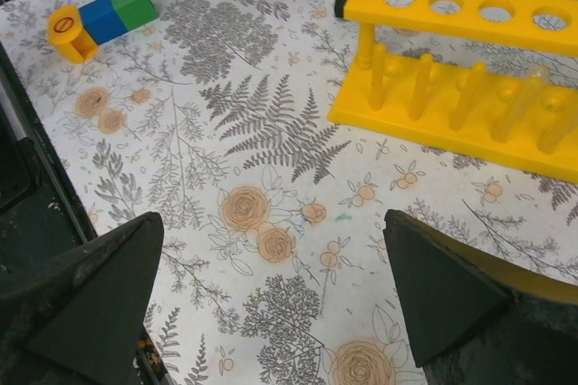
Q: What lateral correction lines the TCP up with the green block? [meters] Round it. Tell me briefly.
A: 0.15 meters to the left.
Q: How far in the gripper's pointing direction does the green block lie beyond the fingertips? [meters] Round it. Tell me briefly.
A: Something like 0.33 meters.
